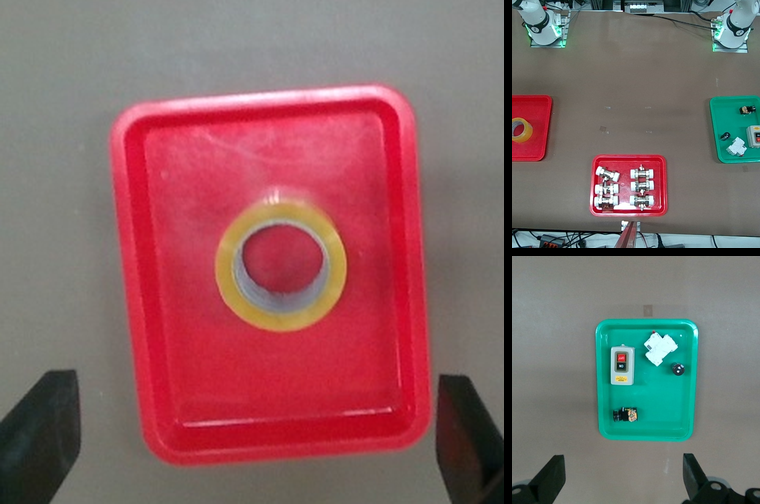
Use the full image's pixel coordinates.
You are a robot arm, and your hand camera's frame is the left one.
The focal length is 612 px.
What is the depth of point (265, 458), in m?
0.556
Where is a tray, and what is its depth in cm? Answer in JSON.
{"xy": [191, 385], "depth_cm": 57.9}
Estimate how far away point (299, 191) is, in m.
0.561
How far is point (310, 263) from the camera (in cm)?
56.8
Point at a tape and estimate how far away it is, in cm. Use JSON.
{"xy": [281, 321], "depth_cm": 52.2}
